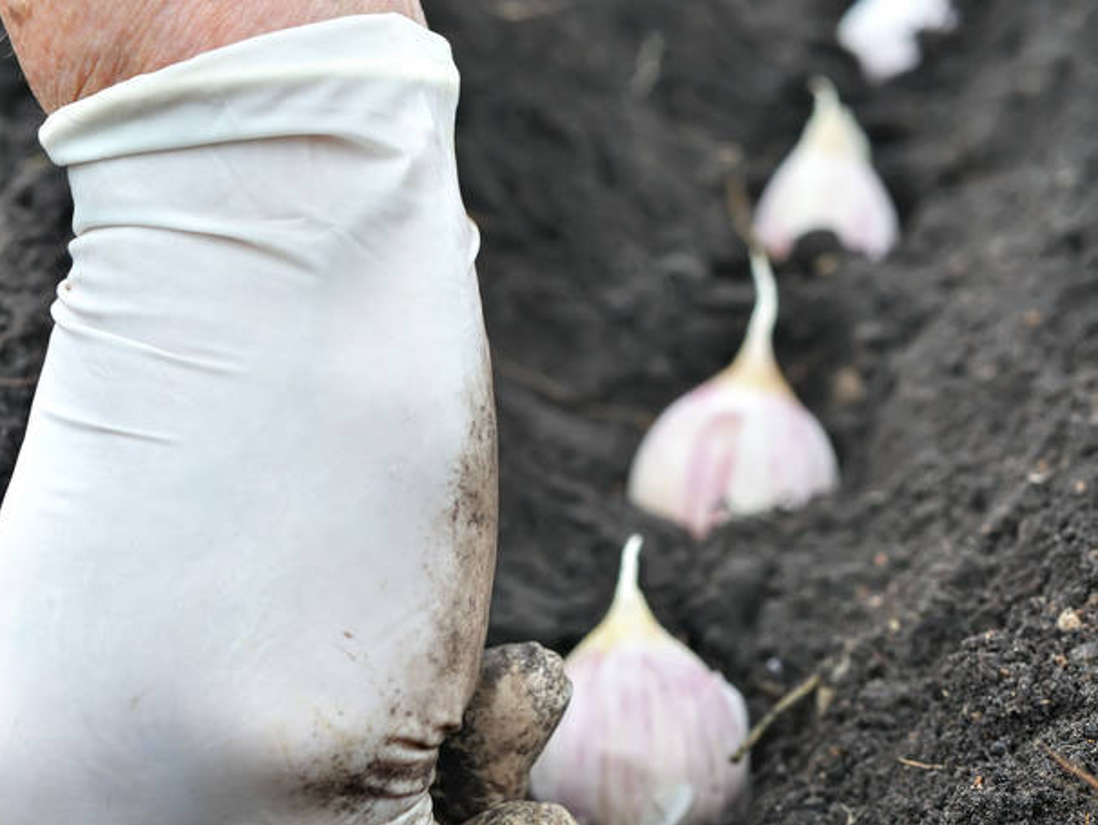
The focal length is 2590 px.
The glove cuff @ (263, 91) has a depth from the camera of 39.1 centimetres.
The white latex glove @ (249, 601) has a depth from the camera of 39.6 centimetres.
Looking through the camera, the surface at (712, 776) is about 53.3 centimetres away.
